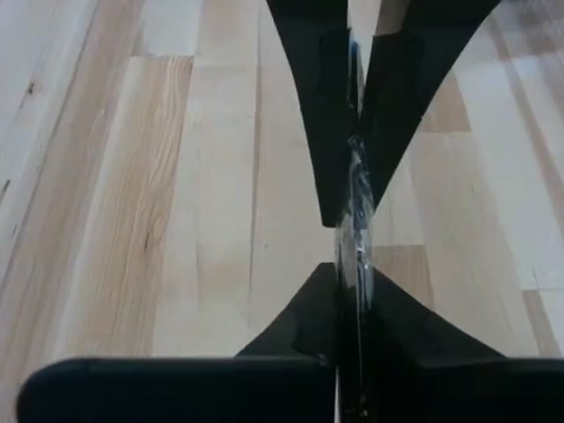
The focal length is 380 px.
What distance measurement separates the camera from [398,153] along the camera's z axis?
0.311ft

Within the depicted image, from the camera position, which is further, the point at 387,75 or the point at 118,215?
the point at 118,215

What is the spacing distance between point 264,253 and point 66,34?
0.227 metres

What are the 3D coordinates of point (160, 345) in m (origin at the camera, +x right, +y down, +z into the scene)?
(-0.055, 0.061, 0.177)

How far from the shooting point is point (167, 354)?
17.5 cm

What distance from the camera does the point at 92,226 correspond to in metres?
0.210

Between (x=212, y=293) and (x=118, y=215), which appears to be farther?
(x=118, y=215)

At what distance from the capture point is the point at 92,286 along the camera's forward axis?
19.3cm

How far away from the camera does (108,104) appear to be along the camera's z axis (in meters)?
0.252

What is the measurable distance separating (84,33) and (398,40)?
0.281 m

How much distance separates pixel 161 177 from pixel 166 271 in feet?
0.188

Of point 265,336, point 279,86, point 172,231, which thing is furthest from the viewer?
point 279,86

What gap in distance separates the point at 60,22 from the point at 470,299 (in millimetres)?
333

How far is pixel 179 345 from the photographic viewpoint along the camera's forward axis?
17.7 cm

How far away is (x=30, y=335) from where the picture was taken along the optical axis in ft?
0.603

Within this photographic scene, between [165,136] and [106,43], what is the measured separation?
4.01 inches

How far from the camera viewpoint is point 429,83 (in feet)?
0.277

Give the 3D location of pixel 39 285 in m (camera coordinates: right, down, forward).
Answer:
(-0.118, 0.036, 0.195)

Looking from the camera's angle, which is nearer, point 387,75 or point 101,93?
point 387,75

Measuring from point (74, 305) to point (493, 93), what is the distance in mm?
274

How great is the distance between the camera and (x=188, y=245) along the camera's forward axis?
20.1 cm

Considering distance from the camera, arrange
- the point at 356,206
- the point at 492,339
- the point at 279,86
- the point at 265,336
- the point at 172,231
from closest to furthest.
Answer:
the point at 265,336
the point at 356,206
the point at 492,339
the point at 172,231
the point at 279,86

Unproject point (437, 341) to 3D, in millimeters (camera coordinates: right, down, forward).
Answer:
(26, 21, 61)
